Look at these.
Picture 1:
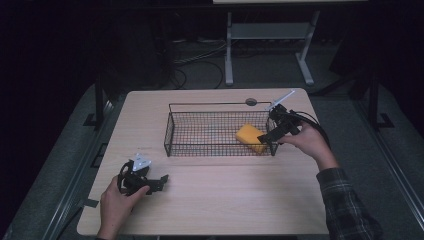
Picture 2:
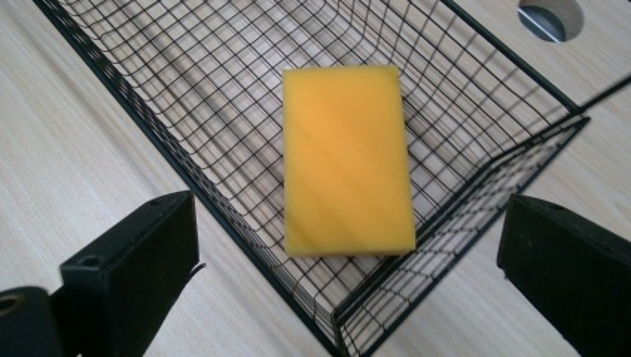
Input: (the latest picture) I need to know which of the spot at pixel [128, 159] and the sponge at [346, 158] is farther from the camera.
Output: the spot at pixel [128, 159]
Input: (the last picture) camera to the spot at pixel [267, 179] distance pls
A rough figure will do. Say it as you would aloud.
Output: twenty-one centimetres
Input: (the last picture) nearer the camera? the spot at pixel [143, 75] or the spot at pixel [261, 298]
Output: the spot at pixel [261, 298]
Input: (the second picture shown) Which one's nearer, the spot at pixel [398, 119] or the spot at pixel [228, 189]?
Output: the spot at pixel [398, 119]
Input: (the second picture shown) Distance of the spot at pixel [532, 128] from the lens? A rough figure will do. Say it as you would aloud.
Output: twenty-two centimetres
